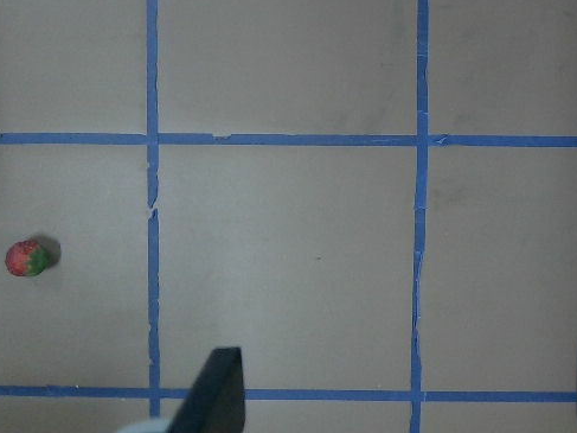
Left or right of the claw is the strawberry? Reply in plain English.
Confirmed: left.

How far is the strawberry beyond where the jaws currently end, along the gripper axis in m? Reply in plain English.
Approximately 0.312 m.

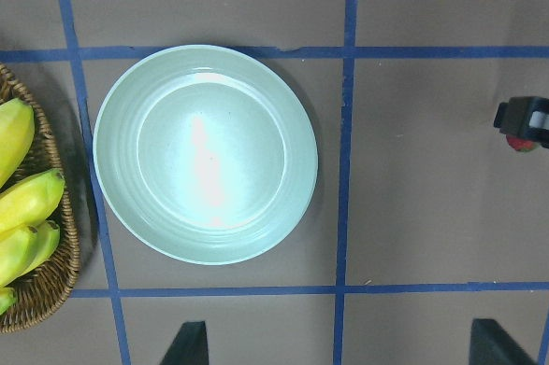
Left or right of the claw is the plate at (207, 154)? Reply in plain English.
Confirmed: left.

How far is the plate beyond where the jaws currently end, along the gripper axis in m? Reply in plain English.
Approximately 0.259 m.

